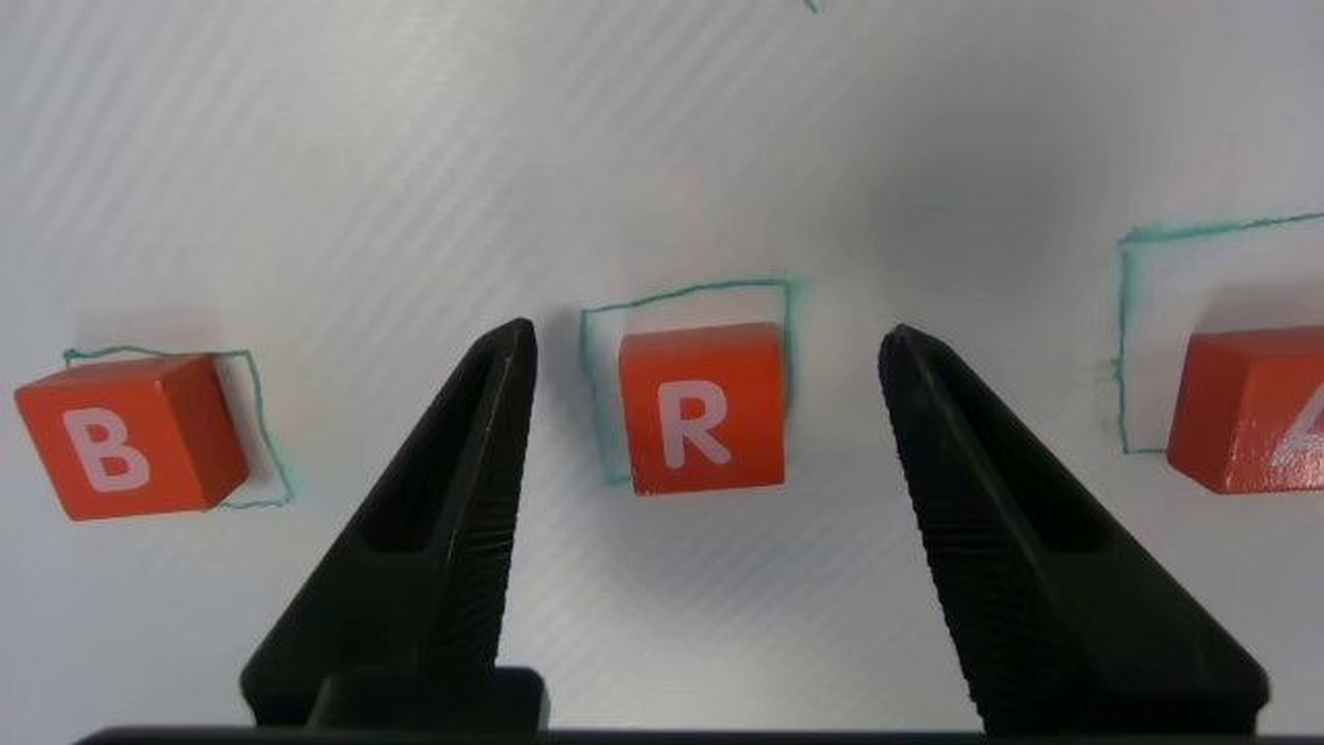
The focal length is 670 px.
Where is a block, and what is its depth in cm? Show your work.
Pixel: (1252, 414)
Edges: (1245, 332), (1245, 493)
Span in pixels = 493 - 332 = 161 px
True span ≈ 3.1 cm
Distance from the camera = focal length × true span / span in pixels = 670 × 3.1 / 161 = 12.9 cm
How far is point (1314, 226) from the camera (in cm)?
12.7
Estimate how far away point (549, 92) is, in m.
0.121
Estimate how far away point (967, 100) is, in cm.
12.0
